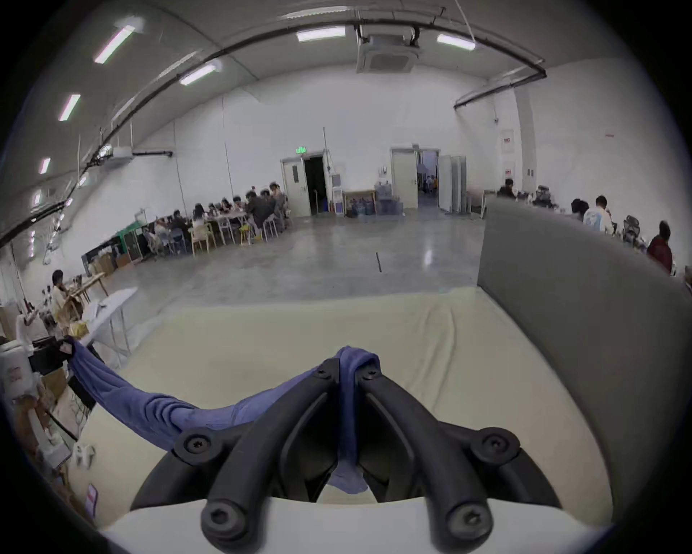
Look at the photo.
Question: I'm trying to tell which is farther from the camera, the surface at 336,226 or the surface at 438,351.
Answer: The surface at 336,226

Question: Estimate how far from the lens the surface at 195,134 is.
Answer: 5.07 m

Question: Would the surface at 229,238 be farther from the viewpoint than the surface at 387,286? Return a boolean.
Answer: True

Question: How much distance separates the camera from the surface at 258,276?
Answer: 2.72 m

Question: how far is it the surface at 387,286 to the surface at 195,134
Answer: 8.69 m

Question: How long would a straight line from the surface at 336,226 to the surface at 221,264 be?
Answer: 2.90 m

